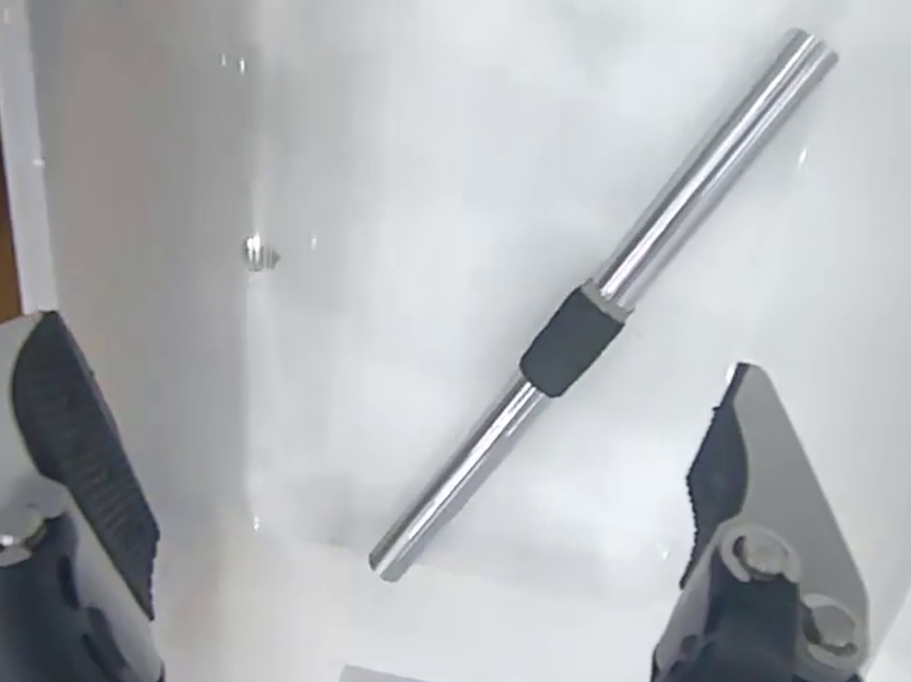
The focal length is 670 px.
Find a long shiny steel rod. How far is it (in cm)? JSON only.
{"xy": [800, 65], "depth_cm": 18.0}
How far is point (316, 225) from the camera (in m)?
0.233
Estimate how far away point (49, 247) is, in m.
0.147
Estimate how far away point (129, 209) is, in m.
0.173
